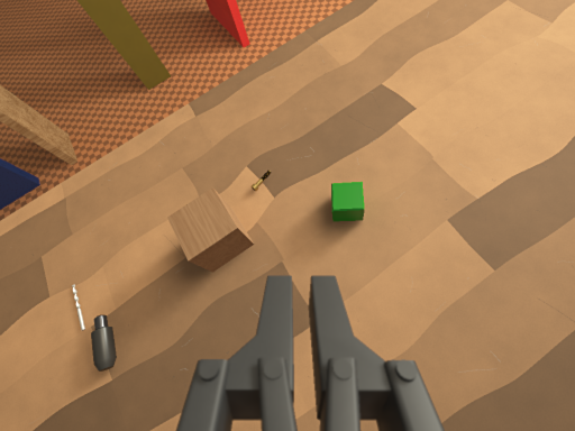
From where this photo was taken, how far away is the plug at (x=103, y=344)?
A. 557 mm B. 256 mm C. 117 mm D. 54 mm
B. 256 mm
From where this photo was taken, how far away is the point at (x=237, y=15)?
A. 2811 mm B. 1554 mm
B. 1554 mm
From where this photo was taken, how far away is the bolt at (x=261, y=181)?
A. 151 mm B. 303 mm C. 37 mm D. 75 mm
B. 303 mm
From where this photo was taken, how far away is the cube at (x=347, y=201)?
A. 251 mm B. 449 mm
A. 251 mm
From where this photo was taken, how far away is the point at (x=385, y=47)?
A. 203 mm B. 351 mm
B. 351 mm
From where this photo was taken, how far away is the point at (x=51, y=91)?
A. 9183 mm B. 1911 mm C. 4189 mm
B. 1911 mm
